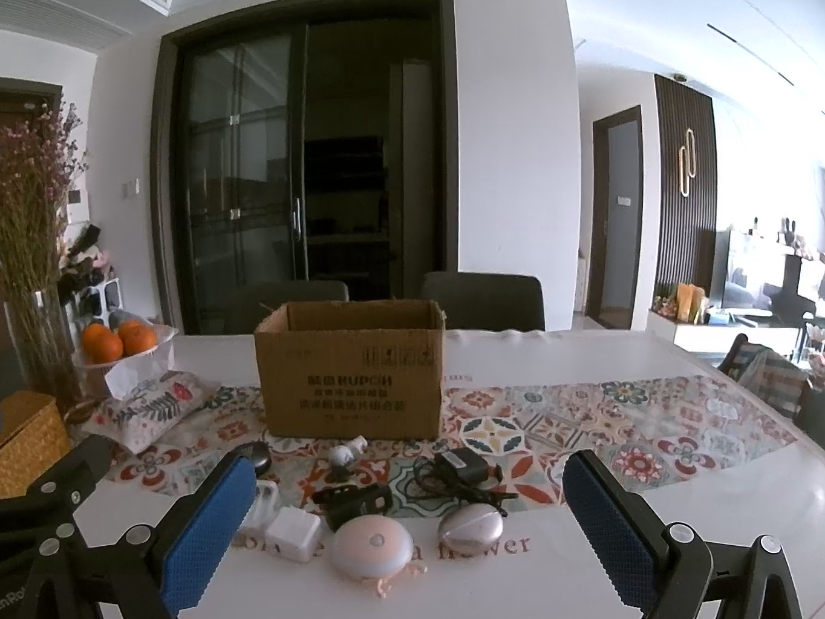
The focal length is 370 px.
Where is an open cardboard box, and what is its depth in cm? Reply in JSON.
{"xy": [351, 376], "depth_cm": 43.9}
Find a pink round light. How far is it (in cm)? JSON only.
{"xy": [369, 546], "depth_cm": 27.8}
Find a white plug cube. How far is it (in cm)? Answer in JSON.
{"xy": [294, 533], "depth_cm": 29.2}
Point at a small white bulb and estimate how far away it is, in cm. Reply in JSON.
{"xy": [347, 452], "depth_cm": 42.2}
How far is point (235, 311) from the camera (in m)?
0.952
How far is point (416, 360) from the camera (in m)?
0.429
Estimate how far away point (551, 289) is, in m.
1.715
